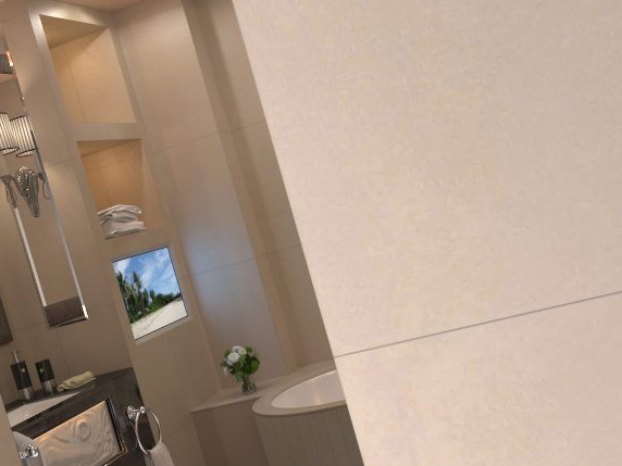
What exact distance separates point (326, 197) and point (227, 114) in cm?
401

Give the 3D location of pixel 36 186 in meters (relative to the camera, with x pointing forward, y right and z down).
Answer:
(4.17, -1.18, -0.20)

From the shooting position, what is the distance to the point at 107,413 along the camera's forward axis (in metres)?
3.82

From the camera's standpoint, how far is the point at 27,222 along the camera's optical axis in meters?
4.20

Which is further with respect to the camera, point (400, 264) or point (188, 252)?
point (188, 252)

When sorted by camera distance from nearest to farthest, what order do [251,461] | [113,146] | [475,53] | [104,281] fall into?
[475,53] → [104,281] → [251,461] → [113,146]

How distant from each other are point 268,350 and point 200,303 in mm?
418

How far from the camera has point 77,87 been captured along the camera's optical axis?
4831 mm

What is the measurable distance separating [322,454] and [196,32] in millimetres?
2195

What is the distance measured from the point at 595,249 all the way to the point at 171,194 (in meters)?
4.10

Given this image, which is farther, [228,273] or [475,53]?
[228,273]

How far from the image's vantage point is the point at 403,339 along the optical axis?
90 cm

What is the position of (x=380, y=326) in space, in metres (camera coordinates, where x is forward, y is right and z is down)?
(0.91, 0.07, 0.09)

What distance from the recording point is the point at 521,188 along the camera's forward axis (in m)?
0.85

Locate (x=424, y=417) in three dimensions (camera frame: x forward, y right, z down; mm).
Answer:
(904, 107, 174)

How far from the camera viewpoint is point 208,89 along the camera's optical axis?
472 cm

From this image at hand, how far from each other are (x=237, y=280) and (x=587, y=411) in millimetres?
3963

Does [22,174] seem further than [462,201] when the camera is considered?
Yes

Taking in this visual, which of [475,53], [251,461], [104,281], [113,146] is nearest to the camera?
[475,53]

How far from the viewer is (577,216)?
843mm

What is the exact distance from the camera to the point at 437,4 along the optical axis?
0.86 metres

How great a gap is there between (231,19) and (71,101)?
899mm

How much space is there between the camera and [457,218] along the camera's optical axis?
2.87ft
